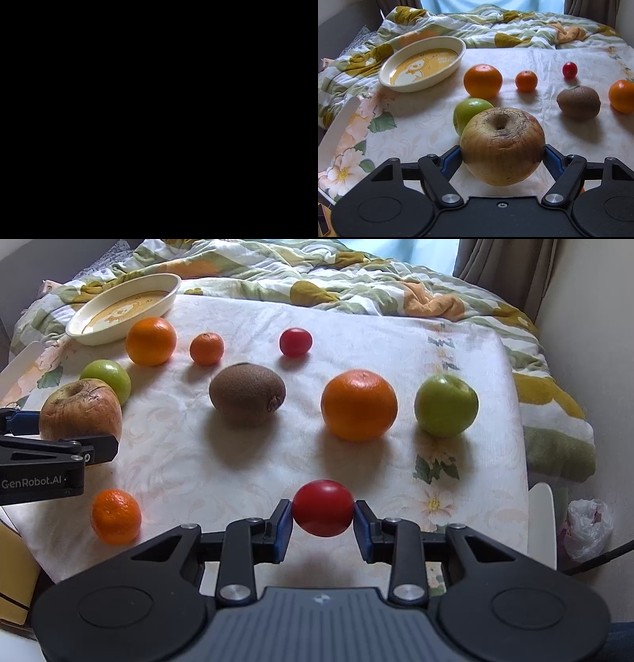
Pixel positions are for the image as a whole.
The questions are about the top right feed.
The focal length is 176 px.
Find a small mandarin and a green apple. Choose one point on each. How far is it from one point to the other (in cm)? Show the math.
Small mandarin: pixel (526, 81), depth ≈ 26.3 cm
Green apple: pixel (472, 108), depth ≈ 19.5 cm
Gap across the image ≈ 8.2 cm
Depth gap = 26.3 − 19.5 = 6.8 cm
Distance = √(gap across the image² + depth gap²) = √(8.2² + 6.8²) = 10.7 cm
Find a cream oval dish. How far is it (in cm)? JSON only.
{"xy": [422, 63], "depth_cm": 35.4}
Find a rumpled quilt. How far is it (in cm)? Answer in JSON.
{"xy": [502, 23], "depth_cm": 102.5}
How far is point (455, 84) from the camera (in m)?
0.299
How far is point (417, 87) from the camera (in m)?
0.268
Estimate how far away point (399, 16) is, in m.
0.892
